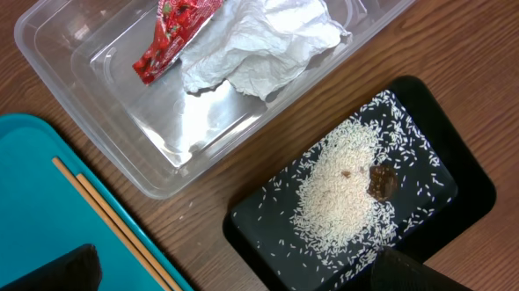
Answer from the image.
The fingertips will meet the red wrapper after a gripper-frame move of 0.053 m left, 0.083 m up and 0.246 m forward.
The distance separating the black tray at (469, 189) from the fingertips is 0.379 m.
